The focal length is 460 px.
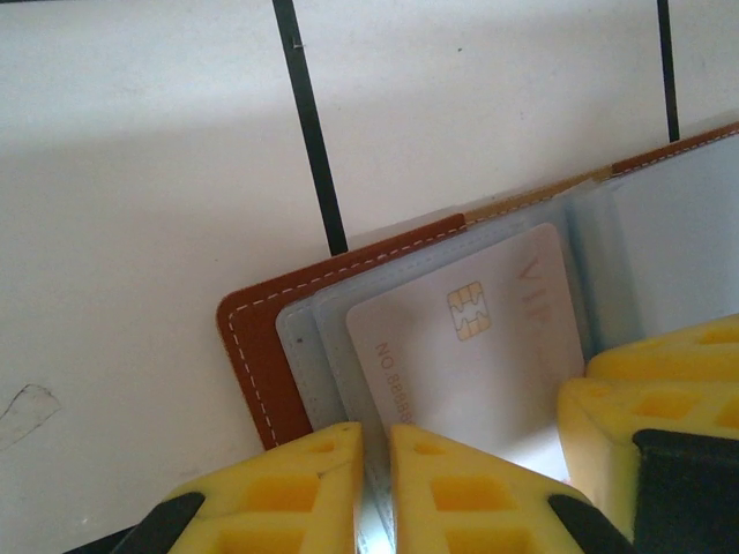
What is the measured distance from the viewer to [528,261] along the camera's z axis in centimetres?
10.2

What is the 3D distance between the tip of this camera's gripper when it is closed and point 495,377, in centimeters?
3.1

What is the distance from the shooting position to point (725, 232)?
0.12m

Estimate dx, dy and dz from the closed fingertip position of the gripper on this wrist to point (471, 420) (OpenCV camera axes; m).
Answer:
(0.021, -0.003, 0.006)

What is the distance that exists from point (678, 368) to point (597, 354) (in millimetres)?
19

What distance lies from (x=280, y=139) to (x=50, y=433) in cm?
7.0

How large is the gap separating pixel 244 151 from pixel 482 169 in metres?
0.05

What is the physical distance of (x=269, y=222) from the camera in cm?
9.2

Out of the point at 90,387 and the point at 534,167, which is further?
the point at 534,167

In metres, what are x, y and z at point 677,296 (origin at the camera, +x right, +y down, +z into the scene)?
(0.079, 0.004, 0.116)

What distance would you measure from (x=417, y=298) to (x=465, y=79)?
5.1cm

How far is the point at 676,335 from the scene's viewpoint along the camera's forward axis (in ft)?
0.34

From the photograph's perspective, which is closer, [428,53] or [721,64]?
[428,53]

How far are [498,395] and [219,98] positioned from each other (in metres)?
0.08

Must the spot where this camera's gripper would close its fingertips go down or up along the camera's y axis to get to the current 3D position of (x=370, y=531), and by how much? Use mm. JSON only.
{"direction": "down", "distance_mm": 20}

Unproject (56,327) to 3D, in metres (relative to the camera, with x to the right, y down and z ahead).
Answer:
(-0.056, 0.009, 0.082)

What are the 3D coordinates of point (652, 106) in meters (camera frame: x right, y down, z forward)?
(0.076, -0.046, 0.121)

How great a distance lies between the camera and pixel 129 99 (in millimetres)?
82

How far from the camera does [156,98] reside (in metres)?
0.08

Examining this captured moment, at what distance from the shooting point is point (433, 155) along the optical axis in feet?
0.33

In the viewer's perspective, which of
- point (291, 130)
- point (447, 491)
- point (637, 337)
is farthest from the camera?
point (637, 337)

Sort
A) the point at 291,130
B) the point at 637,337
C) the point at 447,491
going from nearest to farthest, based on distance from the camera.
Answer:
the point at 447,491 < the point at 291,130 < the point at 637,337

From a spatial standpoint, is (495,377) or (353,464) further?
(495,377)

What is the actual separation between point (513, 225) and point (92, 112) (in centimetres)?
8.6

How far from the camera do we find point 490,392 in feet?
0.33

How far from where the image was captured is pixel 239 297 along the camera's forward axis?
3.57 inches

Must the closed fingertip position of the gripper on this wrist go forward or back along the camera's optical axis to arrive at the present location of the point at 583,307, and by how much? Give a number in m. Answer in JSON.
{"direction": "forward", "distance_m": 0.018}
